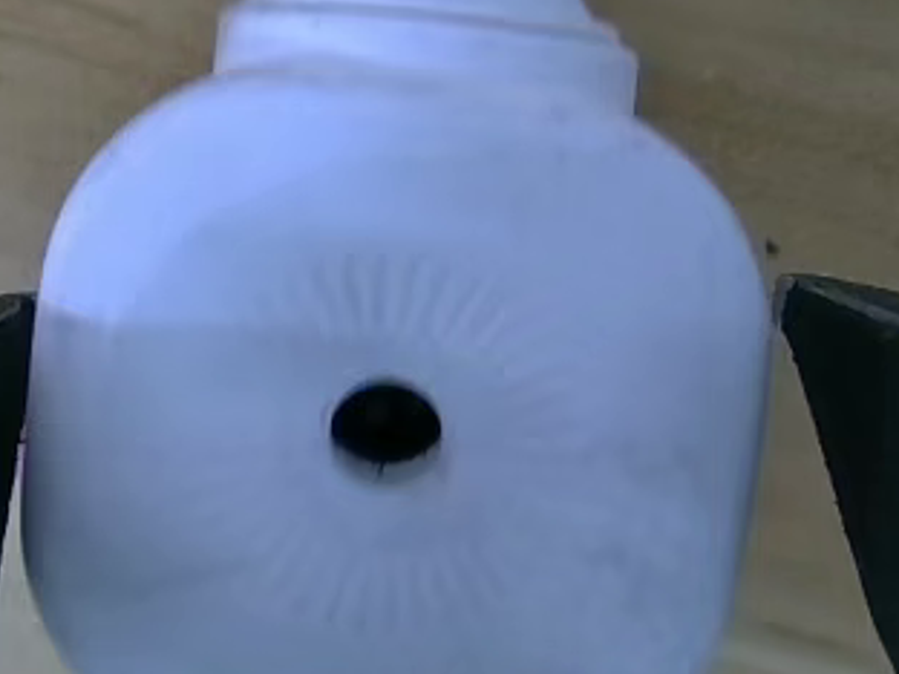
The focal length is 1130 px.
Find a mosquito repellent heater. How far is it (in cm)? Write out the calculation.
Pixel: (390, 453)
Opposite edges: (73, 194), (758, 270)
Size in the image = √((758 - 73)² + (270 - 194)²) = 689 px
Physical size ≈ 5.3 cm
Distance from the camera = focal length × physical size / size in the image = 1130 × 5.3 / 689 = 8.7 cm
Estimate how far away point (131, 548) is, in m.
0.084
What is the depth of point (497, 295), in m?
0.082
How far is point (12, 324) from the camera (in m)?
0.097
